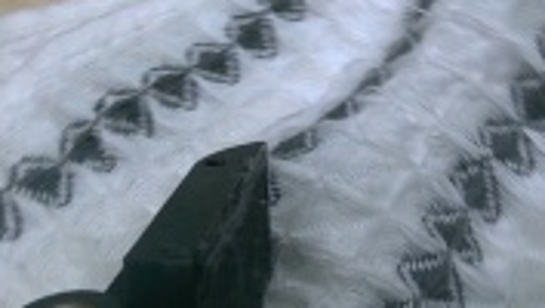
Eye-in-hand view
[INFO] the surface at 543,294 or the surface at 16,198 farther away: The surface at 16,198.
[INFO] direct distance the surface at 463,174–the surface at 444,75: 2 centimetres.
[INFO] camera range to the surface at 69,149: 11 centimetres.
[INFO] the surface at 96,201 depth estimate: 11 centimetres.
